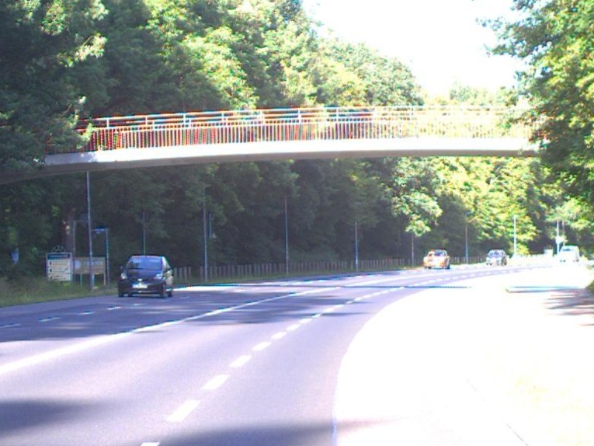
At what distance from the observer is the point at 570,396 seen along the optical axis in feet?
88.8

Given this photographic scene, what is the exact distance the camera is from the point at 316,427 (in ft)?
75.9

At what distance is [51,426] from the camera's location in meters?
23.2

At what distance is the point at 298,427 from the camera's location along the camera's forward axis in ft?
75.8

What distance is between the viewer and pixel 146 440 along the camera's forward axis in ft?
69.7
